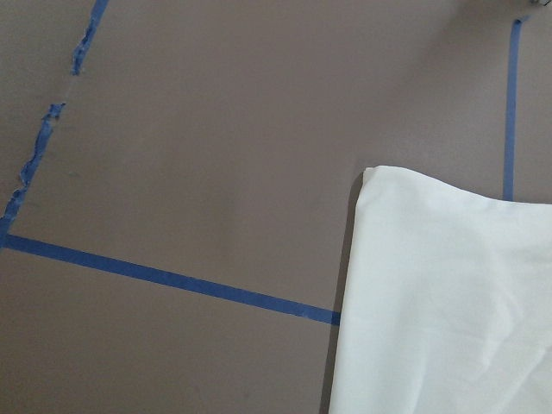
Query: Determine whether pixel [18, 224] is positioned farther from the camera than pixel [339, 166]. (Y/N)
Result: N
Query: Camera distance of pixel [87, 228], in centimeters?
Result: about 30.3 cm
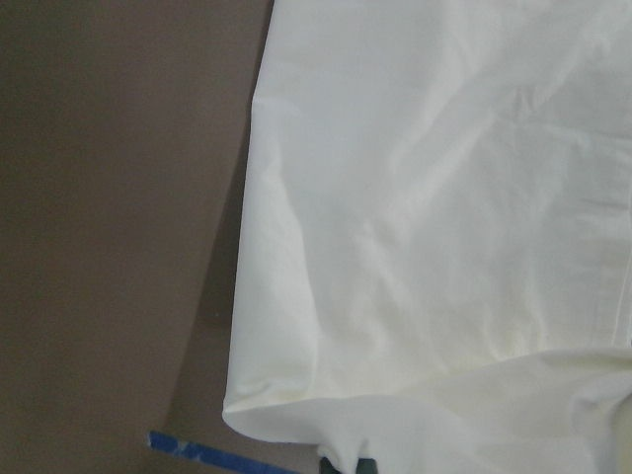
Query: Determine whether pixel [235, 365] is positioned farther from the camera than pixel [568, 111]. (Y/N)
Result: N
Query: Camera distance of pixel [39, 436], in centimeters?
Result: about 28.2 cm
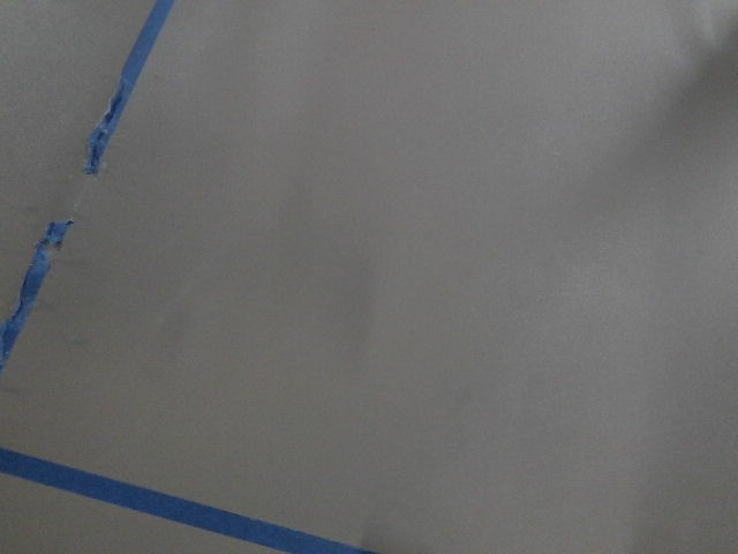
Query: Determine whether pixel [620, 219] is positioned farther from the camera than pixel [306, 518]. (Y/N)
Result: Y
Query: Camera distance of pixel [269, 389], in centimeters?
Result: about 26.6 cm
